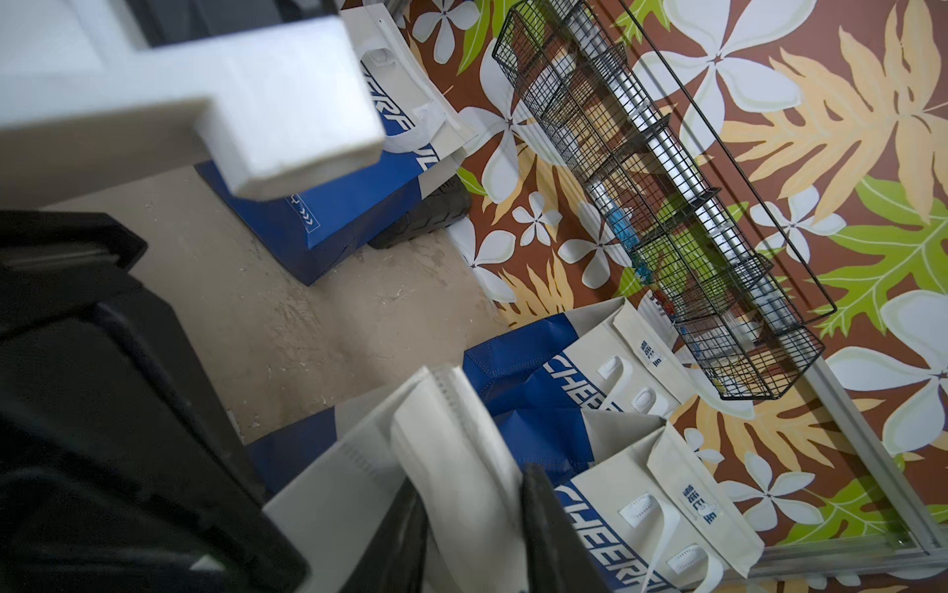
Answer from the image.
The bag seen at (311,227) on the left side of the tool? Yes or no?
yes
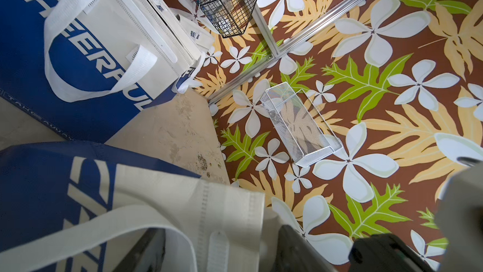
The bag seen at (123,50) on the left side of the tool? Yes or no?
yes
